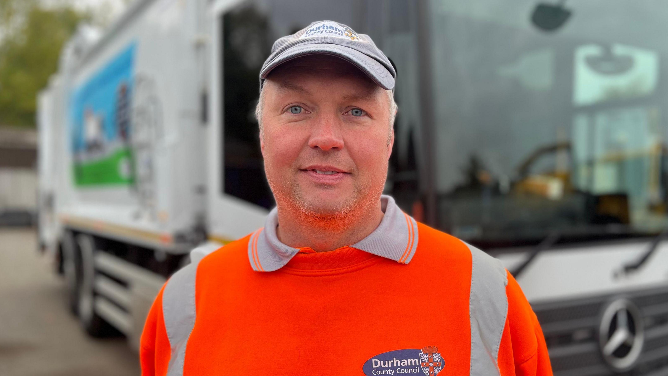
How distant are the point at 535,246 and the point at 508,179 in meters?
0.29

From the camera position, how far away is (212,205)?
135 inches

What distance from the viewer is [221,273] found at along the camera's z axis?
1.20 metres

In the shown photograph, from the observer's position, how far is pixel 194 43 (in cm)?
359

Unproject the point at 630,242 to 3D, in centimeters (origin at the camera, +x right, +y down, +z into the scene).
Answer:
(132, 24, 260)

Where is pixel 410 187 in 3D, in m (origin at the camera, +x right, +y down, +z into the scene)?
(0.29, 0.00, 2.17)

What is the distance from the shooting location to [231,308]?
1138mm

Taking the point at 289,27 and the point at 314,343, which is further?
the point at 289,27

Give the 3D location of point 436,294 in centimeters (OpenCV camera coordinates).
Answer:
(19, 20, 111)

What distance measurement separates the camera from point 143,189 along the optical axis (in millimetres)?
4356

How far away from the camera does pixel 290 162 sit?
1.11 metres

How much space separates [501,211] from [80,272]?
218 inches

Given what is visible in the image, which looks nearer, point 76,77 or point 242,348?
point 242,348

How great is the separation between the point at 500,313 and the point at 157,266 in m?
3.54

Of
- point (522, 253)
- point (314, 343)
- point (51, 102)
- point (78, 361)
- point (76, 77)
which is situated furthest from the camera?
point (51, 102)

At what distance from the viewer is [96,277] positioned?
5.81 m

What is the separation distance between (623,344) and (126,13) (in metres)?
4.20

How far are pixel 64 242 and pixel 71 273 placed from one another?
0.53 metres

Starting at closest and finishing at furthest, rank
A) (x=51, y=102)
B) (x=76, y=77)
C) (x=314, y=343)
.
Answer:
(x=314, y=343) → (x=76, y=77) → (x=51, y=102)

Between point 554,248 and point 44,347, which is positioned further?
point 44,347

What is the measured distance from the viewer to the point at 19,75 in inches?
1224

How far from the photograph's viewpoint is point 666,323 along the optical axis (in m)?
2.83

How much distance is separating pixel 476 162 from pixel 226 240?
1.51 meters
